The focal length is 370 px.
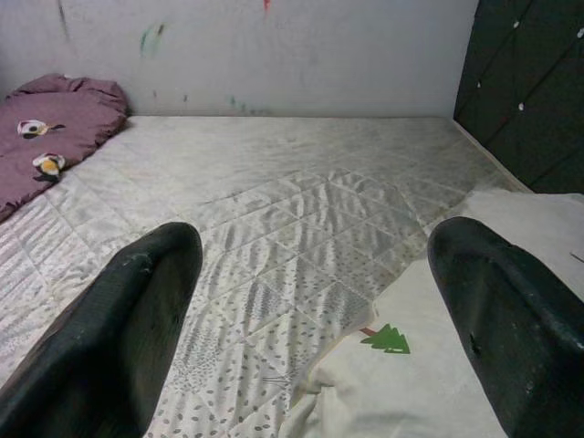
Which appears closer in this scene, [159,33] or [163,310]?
[163,310]

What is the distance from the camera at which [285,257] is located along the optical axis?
2.298ft

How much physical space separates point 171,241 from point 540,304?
2.85 inches

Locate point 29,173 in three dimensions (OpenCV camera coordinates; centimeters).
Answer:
(-68.0, -11.3, 95.2)

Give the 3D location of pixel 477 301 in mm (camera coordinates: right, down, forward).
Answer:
(39, 18, 79)

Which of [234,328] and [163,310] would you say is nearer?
[163,310]

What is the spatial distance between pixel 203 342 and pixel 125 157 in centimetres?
74.8

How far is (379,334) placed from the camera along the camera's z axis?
0.39 metres

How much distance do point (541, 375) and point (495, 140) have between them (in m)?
1.14

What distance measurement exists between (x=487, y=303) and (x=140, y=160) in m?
1.12

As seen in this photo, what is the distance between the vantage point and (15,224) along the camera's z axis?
79.7 cm

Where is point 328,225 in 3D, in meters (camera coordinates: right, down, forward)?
(0.069, 0.017, 0.789)

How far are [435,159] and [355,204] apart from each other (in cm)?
35.9

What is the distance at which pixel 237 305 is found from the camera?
23.59 inches

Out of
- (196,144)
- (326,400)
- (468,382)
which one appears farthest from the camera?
(196,144)

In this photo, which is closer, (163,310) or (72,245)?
(163,310)

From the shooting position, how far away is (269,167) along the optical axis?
3.356 feet

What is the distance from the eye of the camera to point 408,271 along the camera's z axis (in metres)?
0.49

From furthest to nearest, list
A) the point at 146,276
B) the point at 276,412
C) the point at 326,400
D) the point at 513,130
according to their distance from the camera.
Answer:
the point at 513,130
the point at 276,412
the point at 326,400
the point at 146,276

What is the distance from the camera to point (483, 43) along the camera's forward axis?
1123 millimetres

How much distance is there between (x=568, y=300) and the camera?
0.205ft

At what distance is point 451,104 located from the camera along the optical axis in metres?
1.33

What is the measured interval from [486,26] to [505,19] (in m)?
0.11
